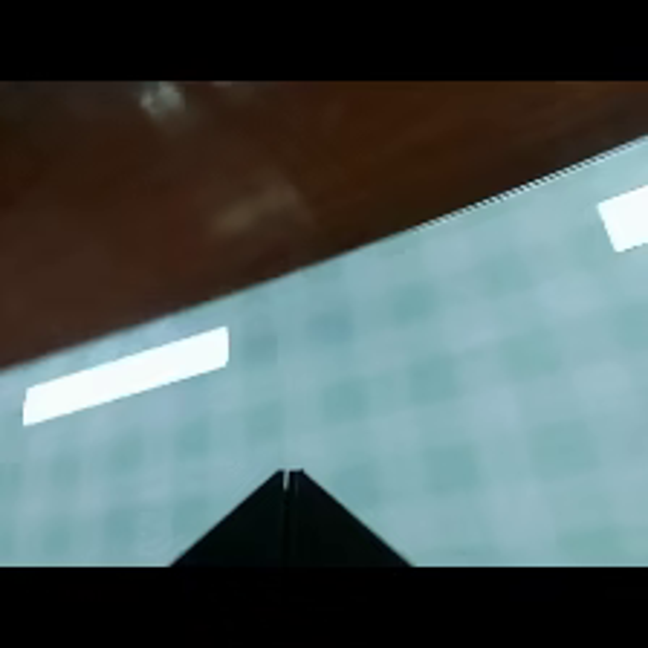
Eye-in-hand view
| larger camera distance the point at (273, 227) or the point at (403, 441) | point at (273, 227) |
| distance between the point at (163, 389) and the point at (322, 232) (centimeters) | 22.8 |
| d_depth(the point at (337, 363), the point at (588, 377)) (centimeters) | 11.3 |
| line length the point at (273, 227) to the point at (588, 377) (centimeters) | 32.4 |
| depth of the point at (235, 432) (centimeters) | 61.8 |
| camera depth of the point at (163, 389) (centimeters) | 68.7 |
